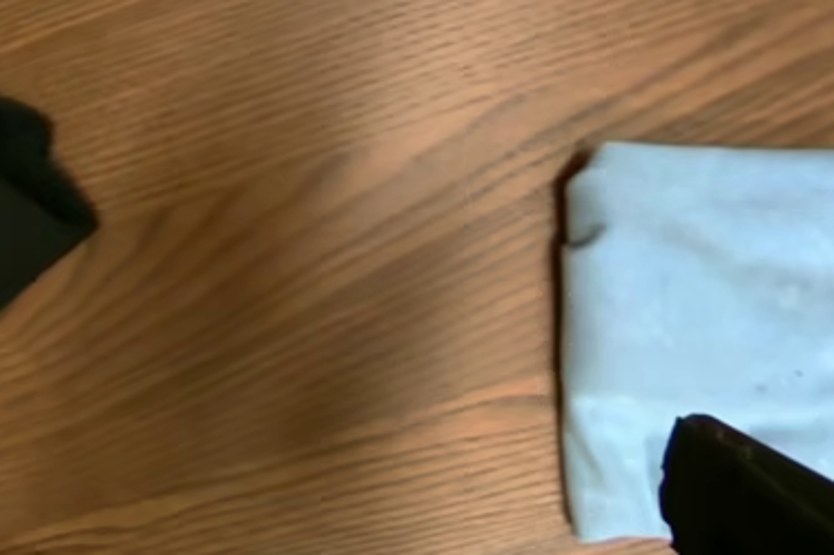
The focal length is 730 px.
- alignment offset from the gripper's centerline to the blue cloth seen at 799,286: Right by 191 mm / down by 91 mm
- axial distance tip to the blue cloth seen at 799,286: 170 mm
